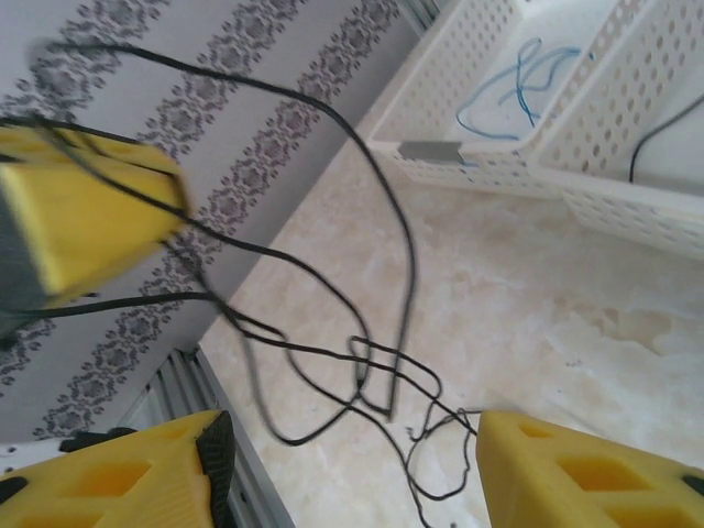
| closer one (the point at 426,35, the point at 22,480) | point at 22,480 |
| lens-to-point at 286,102 distance (mm) | 703 |
| the point at 576,118 distance from viewpoint (mm) | 302 |
| depth reading for the point at 162,86 (mm) | 606 |
| the point at 295,23 camera depth (mm) | 673 |
| depth reading for the point at 243,265 (mm) | 741 |
